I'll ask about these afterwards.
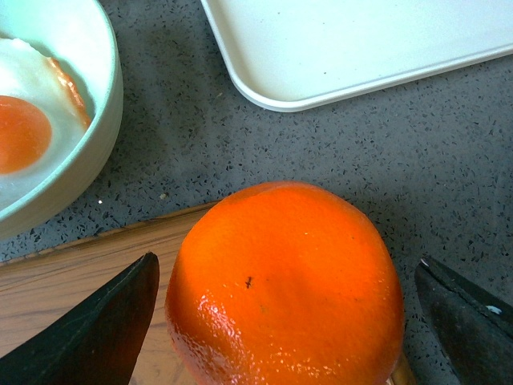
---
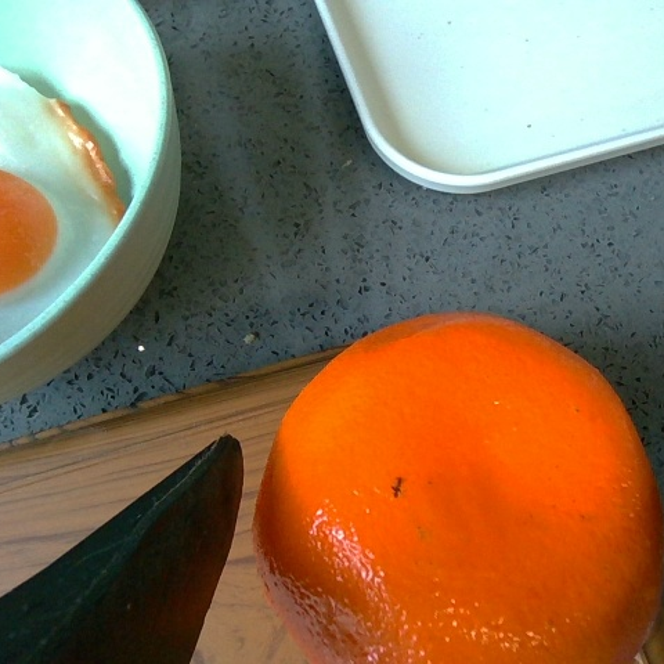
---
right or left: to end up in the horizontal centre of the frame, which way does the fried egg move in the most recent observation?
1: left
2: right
2

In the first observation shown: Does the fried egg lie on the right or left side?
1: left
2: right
1

